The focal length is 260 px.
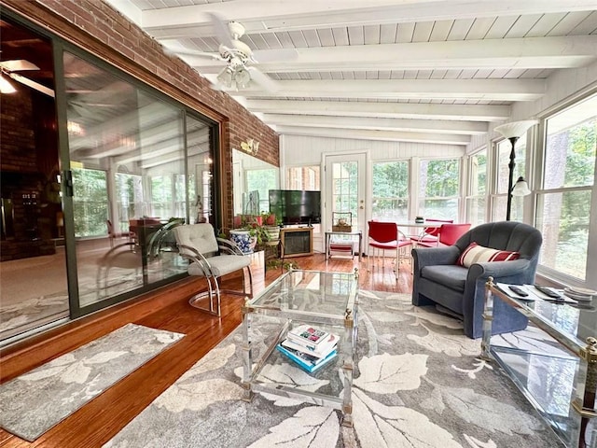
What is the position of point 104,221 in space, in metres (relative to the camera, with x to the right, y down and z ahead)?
(-1.80, -0.02, 2.37)

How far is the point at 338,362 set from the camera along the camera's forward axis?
1.61 meters

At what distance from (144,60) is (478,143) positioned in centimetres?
445

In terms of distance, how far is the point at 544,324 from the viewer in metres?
1.22

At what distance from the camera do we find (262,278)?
3.48 meters

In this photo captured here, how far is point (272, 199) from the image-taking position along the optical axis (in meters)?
4.80

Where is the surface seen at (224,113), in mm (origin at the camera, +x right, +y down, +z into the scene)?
(-1023, -1524, 3541)

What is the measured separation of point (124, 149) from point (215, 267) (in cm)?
146

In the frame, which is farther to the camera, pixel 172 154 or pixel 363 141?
pixel 363 141

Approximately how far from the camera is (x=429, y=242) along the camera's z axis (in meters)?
3.87

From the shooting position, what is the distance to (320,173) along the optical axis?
5.31 m

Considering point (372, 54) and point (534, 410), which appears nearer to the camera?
point (534, 410)

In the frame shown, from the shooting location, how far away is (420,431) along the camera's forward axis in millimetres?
1148

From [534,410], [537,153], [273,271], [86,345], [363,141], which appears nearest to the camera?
[534,410]

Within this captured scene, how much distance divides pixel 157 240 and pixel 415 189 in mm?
4268

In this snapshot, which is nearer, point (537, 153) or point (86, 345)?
point (86, 345)

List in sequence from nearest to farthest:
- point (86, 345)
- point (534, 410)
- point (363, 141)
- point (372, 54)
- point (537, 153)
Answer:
point (534, 410) → point (86, 345) → point (372, 54) → point (537, 153) → point (363, 141)

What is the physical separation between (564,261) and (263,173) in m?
4.18

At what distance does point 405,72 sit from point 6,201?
5.40 meters

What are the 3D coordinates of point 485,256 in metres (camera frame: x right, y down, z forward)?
(1.61, 0.28, 2.22)

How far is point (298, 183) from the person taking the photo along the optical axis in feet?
18.2

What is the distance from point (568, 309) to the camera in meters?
1.38

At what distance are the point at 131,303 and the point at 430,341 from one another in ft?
8.38
